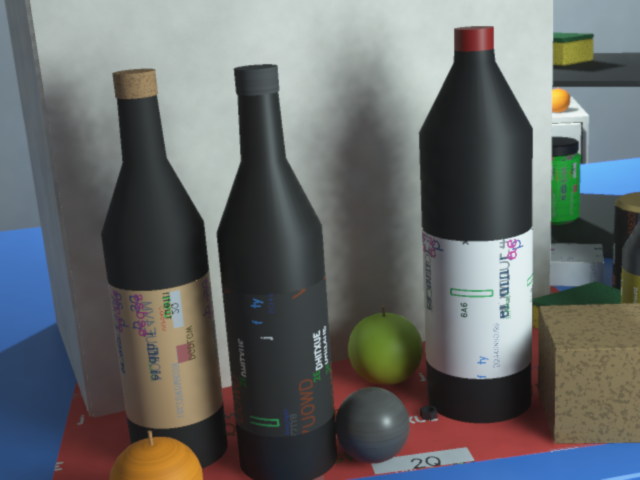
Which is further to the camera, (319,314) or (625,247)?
(625,247)

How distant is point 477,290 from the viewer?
0.71 m

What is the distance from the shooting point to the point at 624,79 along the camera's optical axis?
1.04m

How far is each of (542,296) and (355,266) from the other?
0.20m

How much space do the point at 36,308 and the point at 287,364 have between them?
0.52m

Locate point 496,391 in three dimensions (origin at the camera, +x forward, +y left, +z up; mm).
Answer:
(733, -142, -122)

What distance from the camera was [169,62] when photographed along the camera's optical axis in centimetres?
74.1

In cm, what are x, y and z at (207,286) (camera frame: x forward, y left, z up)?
(68.1, 8.4, -3.5)

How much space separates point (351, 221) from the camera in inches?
33.07

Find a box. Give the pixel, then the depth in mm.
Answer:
[576,264], 1011 mm

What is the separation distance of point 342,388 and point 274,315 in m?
0.21

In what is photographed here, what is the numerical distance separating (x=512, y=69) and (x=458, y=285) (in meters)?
0.26

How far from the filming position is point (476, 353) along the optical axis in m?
0.72

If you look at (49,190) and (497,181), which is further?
(49,190)

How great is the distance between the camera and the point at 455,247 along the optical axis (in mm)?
702

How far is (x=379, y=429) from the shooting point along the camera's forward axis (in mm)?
664

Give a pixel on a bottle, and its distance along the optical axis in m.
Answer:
[275, 299], 0.629 m

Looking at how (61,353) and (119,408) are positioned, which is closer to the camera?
(119,408)

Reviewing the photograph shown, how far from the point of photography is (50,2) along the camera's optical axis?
695 millimetres
